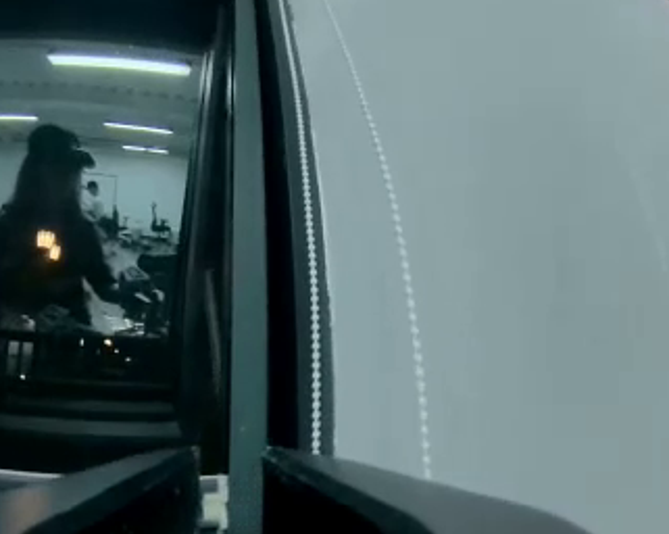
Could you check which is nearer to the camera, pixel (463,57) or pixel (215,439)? pixel (463,57)
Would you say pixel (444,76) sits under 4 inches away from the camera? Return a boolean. false
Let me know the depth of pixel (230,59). around 12.8 inches
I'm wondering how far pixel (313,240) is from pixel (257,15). around 14.6 inches
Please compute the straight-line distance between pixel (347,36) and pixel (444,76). around 5.4 inches
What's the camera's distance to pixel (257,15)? around 15.2 inches
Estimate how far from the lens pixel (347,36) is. around 10.4 inches
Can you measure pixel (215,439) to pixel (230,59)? around 15.6 inches
